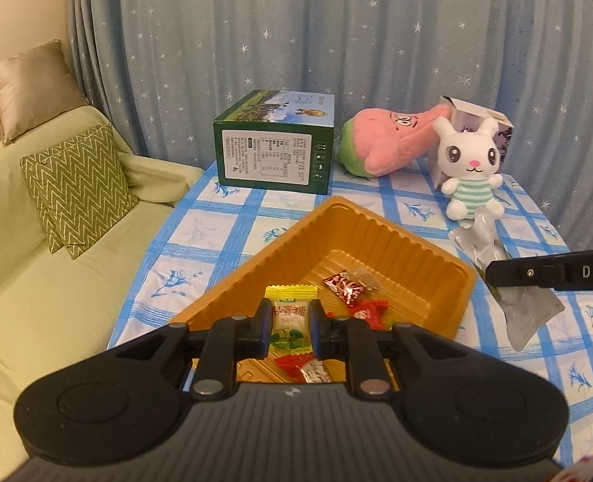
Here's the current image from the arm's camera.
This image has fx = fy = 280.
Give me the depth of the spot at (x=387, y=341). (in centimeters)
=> The depth is 9.1 centimeters.
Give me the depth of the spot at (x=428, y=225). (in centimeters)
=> The depth is 44.9 centimeters.
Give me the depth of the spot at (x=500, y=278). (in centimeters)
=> The depth is 16.3 centimeters.
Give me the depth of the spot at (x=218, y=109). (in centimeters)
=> The depth is 88.0 centimeters.
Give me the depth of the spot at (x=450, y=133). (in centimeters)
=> The depth is 42.7 centimeters.
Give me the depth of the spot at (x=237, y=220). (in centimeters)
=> The depth is 43.8 centimeters.
